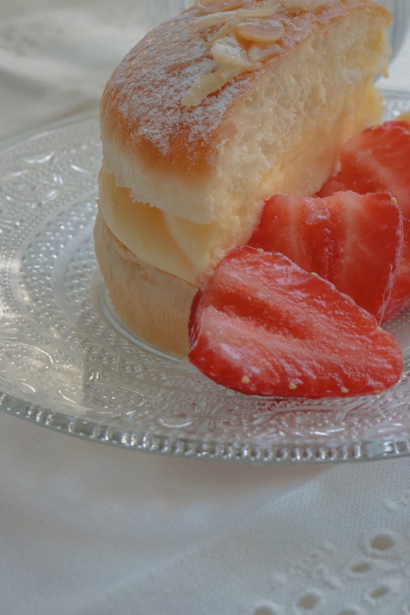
Prompt: the strawberry slice at (x=286, y=333), width
Response: 0.023 metres

Prompt: Can u tell how long the strawberry slice at (x=286, y=333) is
Response: 0.040 metres

Prompt: The sliced almond at (x=208, y=85) to the bun bottom half at (x=145, y=294), how far?
Response: 0.044 metres

